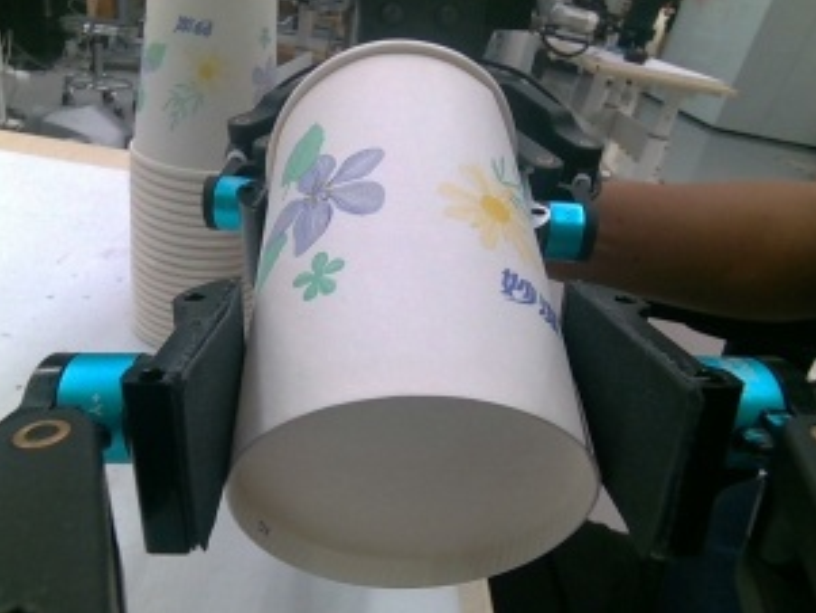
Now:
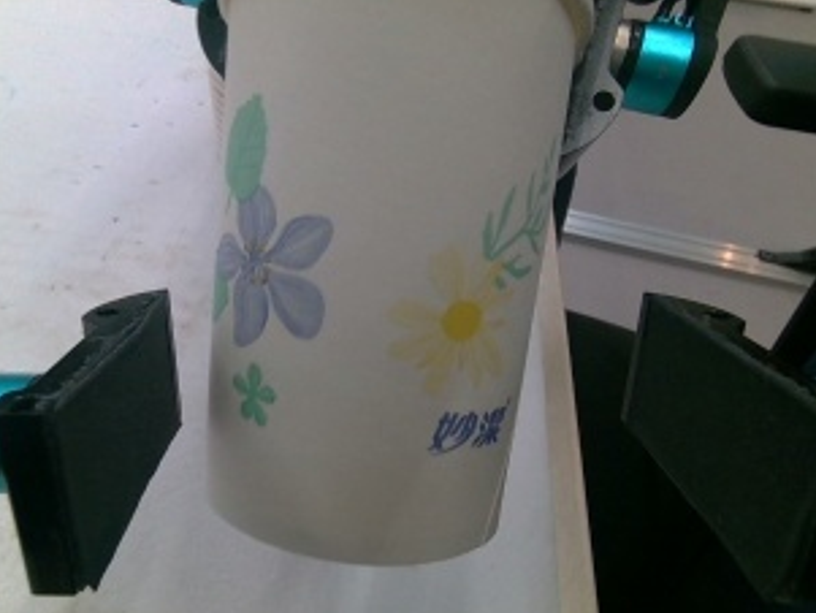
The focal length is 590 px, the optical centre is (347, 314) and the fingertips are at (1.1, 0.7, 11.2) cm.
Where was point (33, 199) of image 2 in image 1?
out of view
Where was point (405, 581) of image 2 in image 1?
out of view
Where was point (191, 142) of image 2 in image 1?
[106, 315]
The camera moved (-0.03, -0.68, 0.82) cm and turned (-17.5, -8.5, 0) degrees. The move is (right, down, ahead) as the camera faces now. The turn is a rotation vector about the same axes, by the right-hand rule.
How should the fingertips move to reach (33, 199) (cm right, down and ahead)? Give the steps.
Same point in image 1: out of view, so can't triangulate
Depth ≈ 28.3 cm
Right of the camera ≈ -15.2 cm
Down from the camera ≈ -5.6 cm
Offset = (right, down, depth) − fingertips = (-15.2, -5.6, 28.3) − (1.1, 0.7, 11.2) = (-16.3, -6.3, 17.1) cm
Between the fingers? no
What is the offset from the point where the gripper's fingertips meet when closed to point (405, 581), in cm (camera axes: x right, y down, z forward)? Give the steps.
Same point in image 1: out of view, so can't triangulate
Depth ≈ 17.6 cm
Right of the camera = (x − centre x) × depth ÷ focal length = (405 − 347) × 17.6 ÷ 590 = 1.7 cm
Down from the camera = (y − centre y) × depth ÷ focal length = (581 − 314) × 17.6 ÷ 590 = 8.0 cm
Offset = (right, down, depth) − fingertips = (1.7, 8.0, 17.6) − (1.1, 0.7, 11.2) = (0.6, 7.3, 6.4) cm
Between the fingers? no
